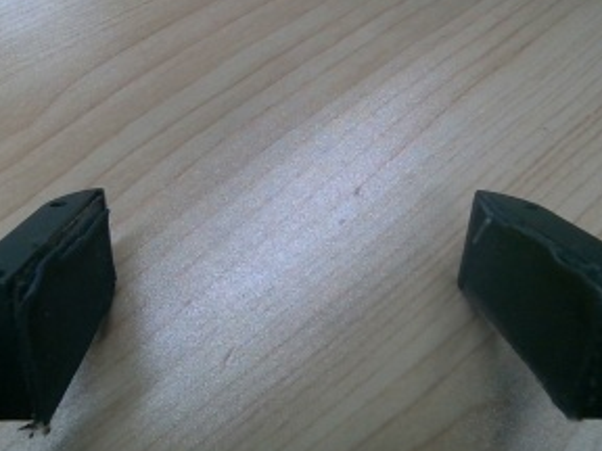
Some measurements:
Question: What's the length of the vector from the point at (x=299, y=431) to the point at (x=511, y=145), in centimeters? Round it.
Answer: 9 cm

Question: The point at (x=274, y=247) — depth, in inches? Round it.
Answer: 4 in

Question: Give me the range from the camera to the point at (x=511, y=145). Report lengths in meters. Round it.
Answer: 0.13 m

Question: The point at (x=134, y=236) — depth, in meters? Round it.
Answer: 0.11 m

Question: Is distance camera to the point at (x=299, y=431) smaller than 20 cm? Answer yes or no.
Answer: yes

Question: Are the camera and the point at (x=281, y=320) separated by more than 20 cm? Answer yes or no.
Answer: no

